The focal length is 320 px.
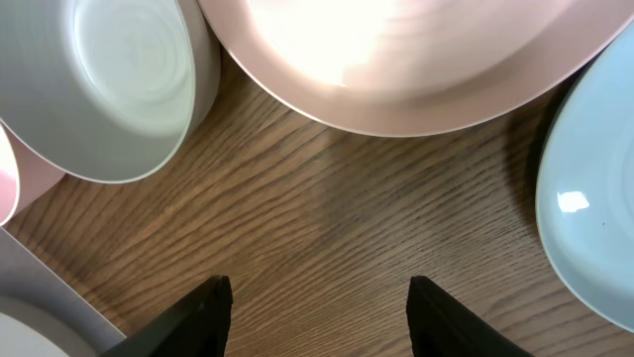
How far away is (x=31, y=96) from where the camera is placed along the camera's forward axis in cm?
16.6

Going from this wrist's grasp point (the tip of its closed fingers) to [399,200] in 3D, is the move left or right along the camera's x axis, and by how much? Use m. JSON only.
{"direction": "right", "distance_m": 0.048}

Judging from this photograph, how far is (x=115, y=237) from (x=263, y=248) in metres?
0.119

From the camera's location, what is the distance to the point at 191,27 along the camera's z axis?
0.413 feet

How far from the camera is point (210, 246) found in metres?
0.222

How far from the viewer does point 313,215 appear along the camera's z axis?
194 millimetres

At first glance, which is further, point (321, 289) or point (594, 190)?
point (321, 289)

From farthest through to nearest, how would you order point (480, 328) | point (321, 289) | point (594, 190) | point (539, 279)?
point (321, 289)
point (539, 279)
point (594, 190)
point (480, 328)

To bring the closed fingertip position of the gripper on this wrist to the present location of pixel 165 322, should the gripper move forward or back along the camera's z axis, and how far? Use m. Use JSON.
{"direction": "back", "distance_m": 0.029}

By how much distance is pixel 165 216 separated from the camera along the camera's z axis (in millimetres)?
221

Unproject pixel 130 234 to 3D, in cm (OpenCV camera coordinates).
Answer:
(-13.5, 4.2, 23.5)

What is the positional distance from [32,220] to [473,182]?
32.1 cm

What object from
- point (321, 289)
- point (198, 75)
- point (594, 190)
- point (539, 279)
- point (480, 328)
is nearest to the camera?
point (480, 328)

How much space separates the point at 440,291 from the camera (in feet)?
0.264

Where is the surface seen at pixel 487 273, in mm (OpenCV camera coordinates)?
(100, 55, 183)

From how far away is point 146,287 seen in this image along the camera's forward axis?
254 mm

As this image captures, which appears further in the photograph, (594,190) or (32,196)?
(32,196)

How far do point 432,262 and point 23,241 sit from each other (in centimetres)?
32.2

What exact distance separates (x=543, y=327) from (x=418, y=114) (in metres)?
0.152

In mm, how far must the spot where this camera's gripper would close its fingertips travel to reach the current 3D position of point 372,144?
96

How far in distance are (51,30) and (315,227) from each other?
7.25 inches

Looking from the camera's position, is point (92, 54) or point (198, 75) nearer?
point (198, 75)

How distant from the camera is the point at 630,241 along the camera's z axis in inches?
6.27

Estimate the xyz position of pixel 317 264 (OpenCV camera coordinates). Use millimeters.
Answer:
(2, 56, 208)

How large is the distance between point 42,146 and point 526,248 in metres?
0.260

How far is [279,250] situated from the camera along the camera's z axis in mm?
210

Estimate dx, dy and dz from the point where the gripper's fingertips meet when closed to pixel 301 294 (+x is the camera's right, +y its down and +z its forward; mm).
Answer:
(-8, 45, 125)
